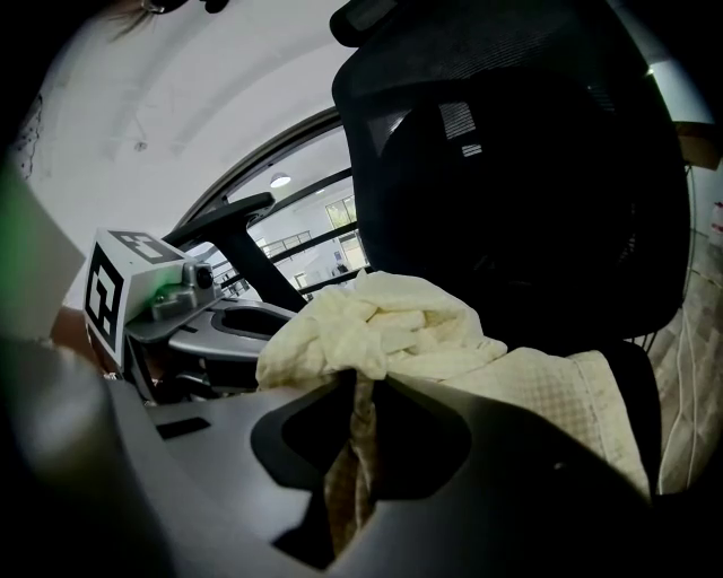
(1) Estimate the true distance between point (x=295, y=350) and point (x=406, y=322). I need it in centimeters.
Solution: About 7.3 cm
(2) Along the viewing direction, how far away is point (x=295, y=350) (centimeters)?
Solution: About 9.5 cm
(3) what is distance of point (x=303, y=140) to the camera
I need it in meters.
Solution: About 0.455 m
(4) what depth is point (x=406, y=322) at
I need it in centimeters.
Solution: About 11.1 cm
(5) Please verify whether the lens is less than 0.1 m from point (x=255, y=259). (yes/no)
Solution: No
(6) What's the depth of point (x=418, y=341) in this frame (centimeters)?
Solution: About 10.9 cm
